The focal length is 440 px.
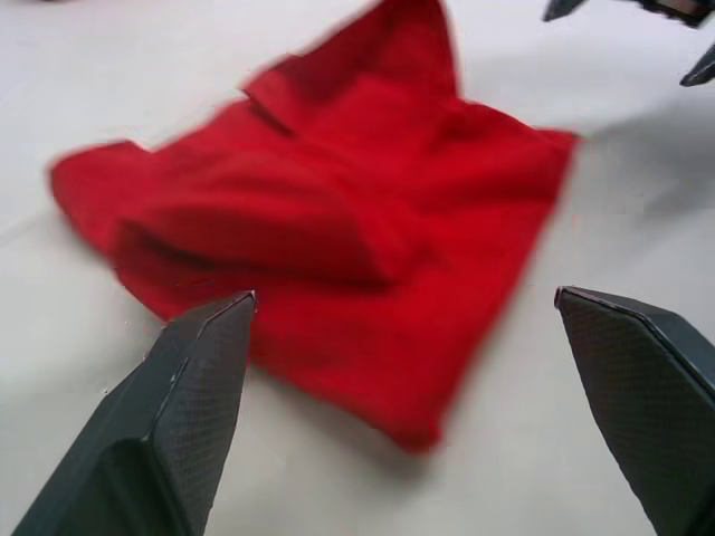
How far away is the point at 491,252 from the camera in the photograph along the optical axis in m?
0.187

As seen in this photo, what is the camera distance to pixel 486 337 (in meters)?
0.162

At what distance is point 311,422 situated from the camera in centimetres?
13.8

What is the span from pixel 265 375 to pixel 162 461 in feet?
0.294

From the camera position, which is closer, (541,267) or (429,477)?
(429,477)

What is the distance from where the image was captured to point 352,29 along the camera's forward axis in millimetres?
278

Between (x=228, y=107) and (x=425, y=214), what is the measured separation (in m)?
0.157

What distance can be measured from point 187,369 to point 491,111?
0.262 meters

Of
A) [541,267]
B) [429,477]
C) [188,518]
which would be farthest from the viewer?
[541,267]

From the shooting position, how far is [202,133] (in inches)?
10.06

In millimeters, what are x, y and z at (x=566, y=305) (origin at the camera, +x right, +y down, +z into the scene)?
(47, 9, 97)

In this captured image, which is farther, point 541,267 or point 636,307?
point 541,267

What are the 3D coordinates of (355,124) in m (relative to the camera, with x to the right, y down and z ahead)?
(0.000, -0.079, 0.244)

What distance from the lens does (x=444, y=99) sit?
26.7 cm

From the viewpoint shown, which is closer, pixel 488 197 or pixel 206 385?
pixel 206 385

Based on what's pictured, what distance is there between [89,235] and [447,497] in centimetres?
18.7

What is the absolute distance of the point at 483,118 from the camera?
0.886ft

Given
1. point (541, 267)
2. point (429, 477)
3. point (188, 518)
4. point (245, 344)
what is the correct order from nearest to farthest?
point (188, 518), point (245, 344), point (429, 477), point (541, 267)

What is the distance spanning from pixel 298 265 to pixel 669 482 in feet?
0.390

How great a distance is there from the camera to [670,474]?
0.213 ft

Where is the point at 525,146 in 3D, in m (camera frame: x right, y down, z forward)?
(0.092, -0.065, 0.236)

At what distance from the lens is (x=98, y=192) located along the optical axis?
0.212 metres

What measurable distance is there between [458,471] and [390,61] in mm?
243
